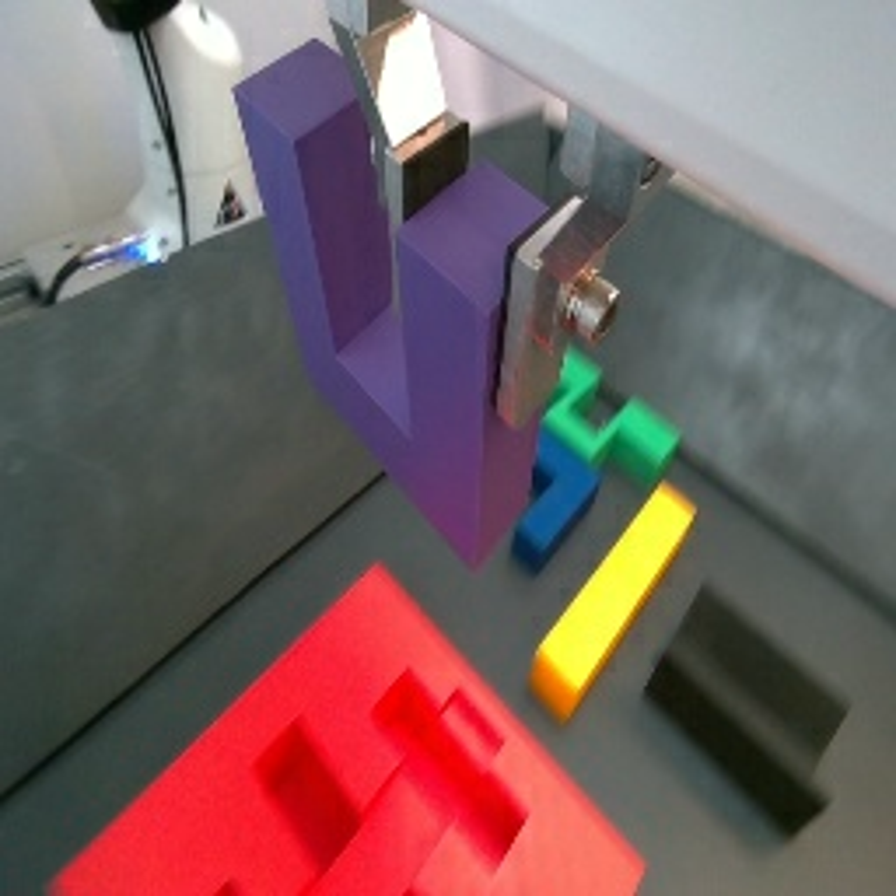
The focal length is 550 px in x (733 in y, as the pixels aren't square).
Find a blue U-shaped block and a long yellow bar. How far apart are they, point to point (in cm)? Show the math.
Blue U-shaped block: at (565, 488), depth ≈ 51.7 cm
Long yellow bar: at (586, 635), depth ≈ 42.1 cm
Offset across the image ≈ 8.0 cm
Depth offset = 51.7 − 42.1 = 9.6 cm
Straight-line distance = √(offset across the image² + depth offset²) = √(8.0² + 9.6²) = 12.5 cm
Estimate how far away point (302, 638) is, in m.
0.376
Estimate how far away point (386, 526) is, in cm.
51.0
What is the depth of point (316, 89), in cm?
16.3
